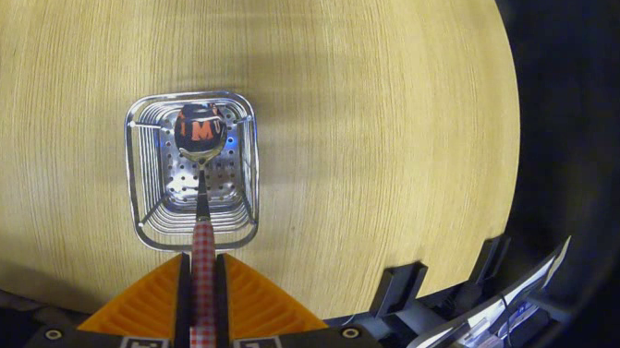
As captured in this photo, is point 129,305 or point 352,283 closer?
point 129,305

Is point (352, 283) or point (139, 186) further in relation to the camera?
point (352, 283)

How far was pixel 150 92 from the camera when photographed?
0.234 metres

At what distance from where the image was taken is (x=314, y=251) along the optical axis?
1.027ft

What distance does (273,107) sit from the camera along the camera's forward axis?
268 mm

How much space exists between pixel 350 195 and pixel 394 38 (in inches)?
7.54

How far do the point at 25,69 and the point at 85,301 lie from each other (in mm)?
321

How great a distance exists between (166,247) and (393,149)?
253 millimetres

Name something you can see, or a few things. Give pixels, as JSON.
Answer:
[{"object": "spoon", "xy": [202, 235]}]

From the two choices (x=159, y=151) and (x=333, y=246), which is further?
(x=333, y=246)

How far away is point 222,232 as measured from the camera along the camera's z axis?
0.895 feet

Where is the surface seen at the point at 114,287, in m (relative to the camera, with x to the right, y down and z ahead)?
(-0.199, 0.156, 0.263)

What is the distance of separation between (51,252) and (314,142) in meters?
0.319

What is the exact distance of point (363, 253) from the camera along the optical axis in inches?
13.01

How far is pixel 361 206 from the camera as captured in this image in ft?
1.037

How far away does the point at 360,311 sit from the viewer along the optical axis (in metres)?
0.353

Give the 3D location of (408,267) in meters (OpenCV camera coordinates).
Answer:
(0.126, 0.127, 0.336)

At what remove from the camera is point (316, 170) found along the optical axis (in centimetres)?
29.3
